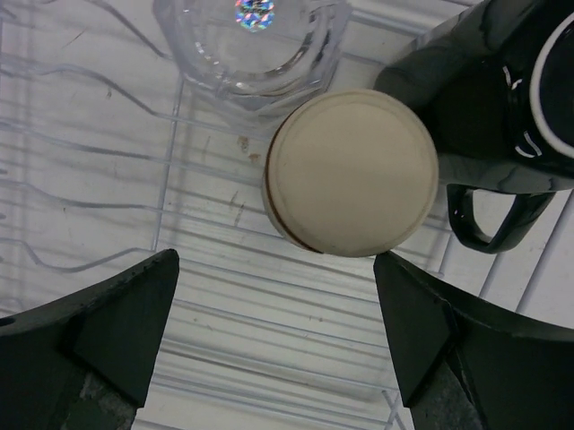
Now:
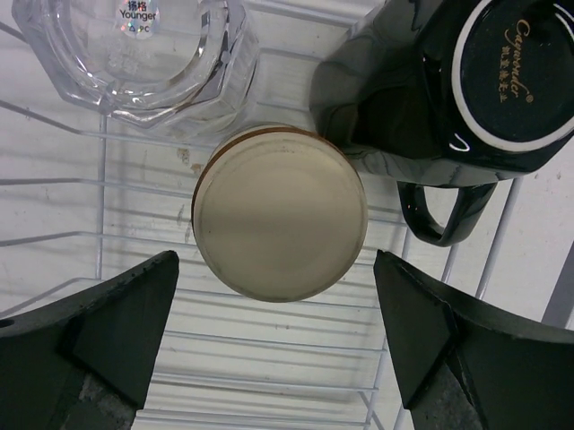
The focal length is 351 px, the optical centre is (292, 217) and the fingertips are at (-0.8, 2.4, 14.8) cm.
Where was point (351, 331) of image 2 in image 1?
[381, 331]
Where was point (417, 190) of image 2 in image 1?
[465, 198]
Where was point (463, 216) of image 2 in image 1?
[515, 225]
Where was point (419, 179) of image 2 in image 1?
[476, 181]
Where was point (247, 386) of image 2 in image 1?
[276, 373]
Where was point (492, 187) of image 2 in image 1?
[549, 198]
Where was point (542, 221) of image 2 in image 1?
out of view
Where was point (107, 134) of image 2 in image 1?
[178, 118]
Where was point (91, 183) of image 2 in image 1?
[158, 161]
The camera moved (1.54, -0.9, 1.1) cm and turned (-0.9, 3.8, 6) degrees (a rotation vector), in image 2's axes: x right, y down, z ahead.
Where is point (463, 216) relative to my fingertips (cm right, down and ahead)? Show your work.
Match in image 1: (515, 225)
Lens distortion: small, but the shift is too small to rely on once the turn is undone
Estimated depth ≈ 15.3 cm
Right of the camera = (x − centre x) × depth ÷ focal length = (463 − 292) × 15.3 ÷ 351 = 7.5 cm
Down from the camera = (y − centre y) × depth ÷ focal length = (216 − 217) × 15.3 ÷ 351 = 0.0 cm
Offset = (right, down, depth) − fingertips = (7.5, 0.0, 15.3) − (-0.8, 2.4, 14.8) = (8.3, -2.4, 0.5) cm
Between the fingers? no
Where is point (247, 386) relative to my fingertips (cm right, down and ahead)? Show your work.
Match in image 1: (276, 373)
Lens distortion: small
Without the rotation = (276, 373) rotated by (0.9, -3.8, -6) degrees = (269, 369)
Parallax in x = 269 − 247 = 22 px
Pixels from centre = 269 − 292 = -23 px
Depth = (focal length × move right − pixels from centre × move ahead) ÷ parallax = (351 × 1.54 − (-23) × 1.1) ÷ 22 = (540.54 − (-25.3)) ÷ 22 = 565.84 ÷ 22 = 25.7 cm
Right of the camera ≈ -3.4 cm
Down from the camera ≈ 12.5 cm
Offset = (right, down, depth) − fingertips = (-3.4, 12.5, 25.7) − (-0.8, 2.4, 14.8) = (-2.6, 10.1, 10.9) cm
Between the fingers? no
